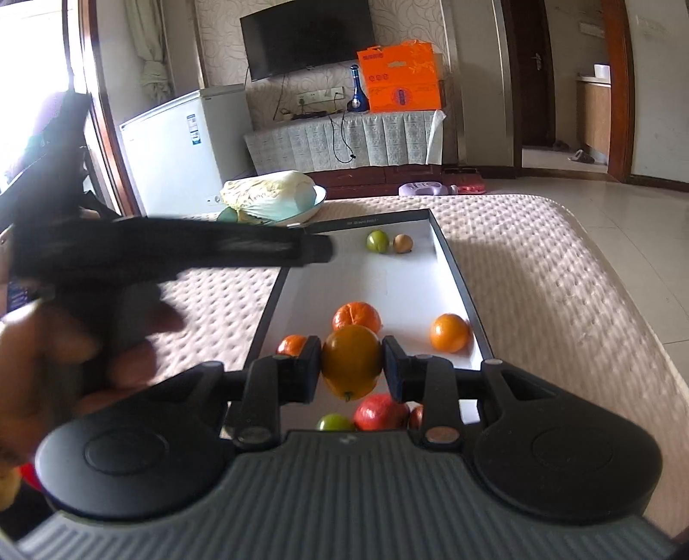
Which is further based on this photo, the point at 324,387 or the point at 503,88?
the point at 503,88

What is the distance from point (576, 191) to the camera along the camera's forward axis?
171.3 cm

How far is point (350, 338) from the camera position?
12.2 centimetres

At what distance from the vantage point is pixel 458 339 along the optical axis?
0.766 feet

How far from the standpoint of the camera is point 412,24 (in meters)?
1.598

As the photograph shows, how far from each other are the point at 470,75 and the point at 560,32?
180.4 centimetres

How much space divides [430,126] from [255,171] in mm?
1252

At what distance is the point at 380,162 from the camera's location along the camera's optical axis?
5.775ft

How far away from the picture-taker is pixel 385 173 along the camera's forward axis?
1790 millimetres

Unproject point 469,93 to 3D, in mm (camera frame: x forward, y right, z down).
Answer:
(1729, 765, -1099)

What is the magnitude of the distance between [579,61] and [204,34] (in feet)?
11.550

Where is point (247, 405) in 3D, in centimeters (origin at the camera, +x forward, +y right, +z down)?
(6.6, -2.4, 3.2)

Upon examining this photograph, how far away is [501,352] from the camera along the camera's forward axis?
238 millimetres

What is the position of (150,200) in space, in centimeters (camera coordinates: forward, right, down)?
(201.1, -147.9, -48.5)

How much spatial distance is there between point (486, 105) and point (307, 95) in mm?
1228

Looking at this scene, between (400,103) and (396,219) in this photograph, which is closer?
(396,219)

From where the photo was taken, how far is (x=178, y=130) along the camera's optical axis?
65.90 inches

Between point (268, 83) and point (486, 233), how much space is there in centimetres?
219.8

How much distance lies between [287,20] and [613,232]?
2.367 metres

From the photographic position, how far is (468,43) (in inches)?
61.19

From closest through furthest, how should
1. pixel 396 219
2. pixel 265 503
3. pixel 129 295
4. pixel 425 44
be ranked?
pixel 265 503 < pixel 129 295 < pixel 396 219 < pixel 425 44

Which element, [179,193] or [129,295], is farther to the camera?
[179,193]

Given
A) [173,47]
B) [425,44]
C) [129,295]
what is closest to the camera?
[129,295]
